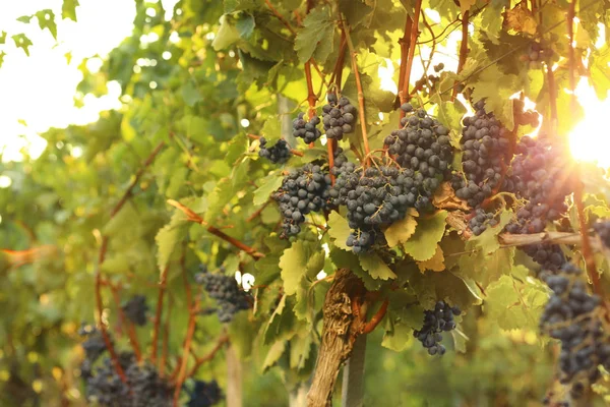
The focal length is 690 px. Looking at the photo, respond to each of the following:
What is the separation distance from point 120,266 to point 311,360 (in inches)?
36.3

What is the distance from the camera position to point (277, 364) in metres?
1.70

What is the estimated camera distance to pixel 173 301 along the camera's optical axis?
2.47 m

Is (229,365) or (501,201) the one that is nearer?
(501,201)

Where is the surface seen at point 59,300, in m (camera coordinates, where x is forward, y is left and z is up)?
(3.68, 1.31, -0.52)

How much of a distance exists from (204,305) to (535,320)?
1754 millimetres

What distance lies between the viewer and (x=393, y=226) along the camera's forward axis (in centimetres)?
101

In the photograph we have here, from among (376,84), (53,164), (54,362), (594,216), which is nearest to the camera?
(594,216)

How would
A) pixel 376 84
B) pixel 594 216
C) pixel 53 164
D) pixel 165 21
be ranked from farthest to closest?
pixel 53 164
pixel 165 21
pixel 376 84
pixel 594 216

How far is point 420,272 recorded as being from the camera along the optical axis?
1.12m

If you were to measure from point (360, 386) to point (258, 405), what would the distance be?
3771mm

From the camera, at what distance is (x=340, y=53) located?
1.20 m

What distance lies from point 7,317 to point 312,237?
11.0 ft

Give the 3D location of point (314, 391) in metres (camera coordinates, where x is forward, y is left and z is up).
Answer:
(1.15, -0.02, -0.31)

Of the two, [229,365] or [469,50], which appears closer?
[469,50]

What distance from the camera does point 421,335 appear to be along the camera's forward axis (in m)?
1.19

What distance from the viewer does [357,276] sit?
1.15m

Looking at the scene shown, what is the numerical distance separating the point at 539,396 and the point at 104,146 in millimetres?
3870

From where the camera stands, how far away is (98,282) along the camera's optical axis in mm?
2336

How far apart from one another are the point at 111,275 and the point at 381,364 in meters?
1.22

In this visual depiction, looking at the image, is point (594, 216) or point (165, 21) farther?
point (165, 21)

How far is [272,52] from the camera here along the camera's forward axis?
1375 mm

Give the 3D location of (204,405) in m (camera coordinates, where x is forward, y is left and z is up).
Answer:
(2.33, 0.34, -0.68)
